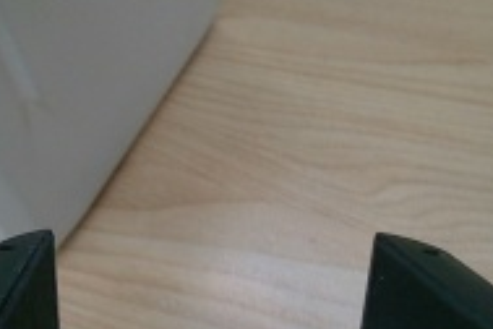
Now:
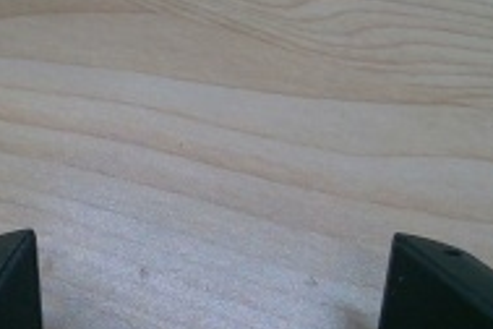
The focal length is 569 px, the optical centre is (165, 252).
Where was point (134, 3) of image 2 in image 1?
[254, 194]
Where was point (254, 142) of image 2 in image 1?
[336, 309]
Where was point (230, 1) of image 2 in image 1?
[324, 189]
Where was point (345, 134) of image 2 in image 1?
hidden
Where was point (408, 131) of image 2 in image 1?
hidden
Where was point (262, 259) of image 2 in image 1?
out of view
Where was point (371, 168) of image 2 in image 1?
out of view
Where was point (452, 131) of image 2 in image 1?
hidden
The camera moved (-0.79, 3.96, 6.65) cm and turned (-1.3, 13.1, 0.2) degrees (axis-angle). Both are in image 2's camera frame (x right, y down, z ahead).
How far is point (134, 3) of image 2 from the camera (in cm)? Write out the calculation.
In image 1: (254, 194)
Lens distortion: small
Without the rotation = (254, 194) rotated by (1.3, -13.1, -0.2) degrees = (123, 181)
Shift in y = 181 - 3 = 178 px
Pixels from centre = 181 - 252 = -71 px
Depth = (focal length · move down - pixels from centre · move ahead) / shift = (569 · 3.96 - (-71) · 6.65) / 178 = (2253.24 - (-472.15)) / 178 = 2725.39 / 178 = 15.3 cm
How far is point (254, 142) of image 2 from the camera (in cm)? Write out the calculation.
In image 1: (336, 309)
Lens distortion: small
Without the rotation = (336, 309) rotated by (1.3, -13.1, -0.2) degrees = (201, 294)
Shift in y = 294 - 142 = 152 px
Pixels from centre = 294 - 252 = 42 px
Depth = (focal length · move down - pixels from centre · move ahead) / shift = (569 · 3.96 - 42 · 6.65) / 152 = (2253.24 - 279.3) / 152 = 1973.94 / 152 = 13.0 cm
